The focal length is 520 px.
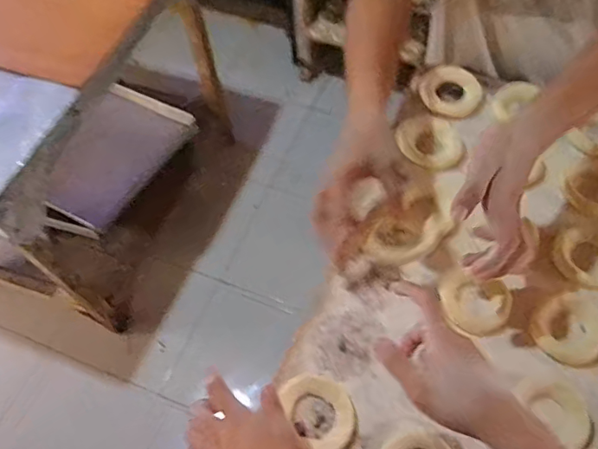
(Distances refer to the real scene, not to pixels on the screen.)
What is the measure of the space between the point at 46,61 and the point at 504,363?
1.19 meters

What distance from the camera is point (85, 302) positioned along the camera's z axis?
57.31 inches

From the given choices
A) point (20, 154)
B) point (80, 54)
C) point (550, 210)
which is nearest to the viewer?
point (550, 210)

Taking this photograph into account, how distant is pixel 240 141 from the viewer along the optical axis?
74.55 inches

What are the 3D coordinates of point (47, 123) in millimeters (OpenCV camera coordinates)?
(-516, -204, 1074)

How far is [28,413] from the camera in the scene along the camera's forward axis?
1440mm

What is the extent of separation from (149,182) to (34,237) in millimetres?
636

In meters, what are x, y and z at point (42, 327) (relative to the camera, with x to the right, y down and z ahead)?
(-0.759, 0.305, 1.508)

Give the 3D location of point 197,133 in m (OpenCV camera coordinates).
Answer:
(-0.352, -0.310, 1.818)

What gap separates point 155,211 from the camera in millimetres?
1701

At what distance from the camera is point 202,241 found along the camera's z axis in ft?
5.79

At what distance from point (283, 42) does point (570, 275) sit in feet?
6.23

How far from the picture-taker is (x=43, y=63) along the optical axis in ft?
4.06

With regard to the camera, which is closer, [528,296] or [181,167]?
[528,296]

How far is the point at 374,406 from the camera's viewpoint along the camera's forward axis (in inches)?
21.67

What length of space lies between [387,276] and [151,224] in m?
1.21

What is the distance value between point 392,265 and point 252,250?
125.3 centimetres

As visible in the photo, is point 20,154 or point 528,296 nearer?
point 528,296

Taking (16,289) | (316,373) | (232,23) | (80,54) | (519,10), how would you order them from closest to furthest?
(316,373)
(519,10)
(80,54)
(16,289)
(232,23)

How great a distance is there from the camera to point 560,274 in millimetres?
616

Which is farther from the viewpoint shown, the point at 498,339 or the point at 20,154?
the point at 20,154

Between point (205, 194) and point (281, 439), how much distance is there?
141.4 cm

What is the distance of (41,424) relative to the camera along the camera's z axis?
1.45 meters
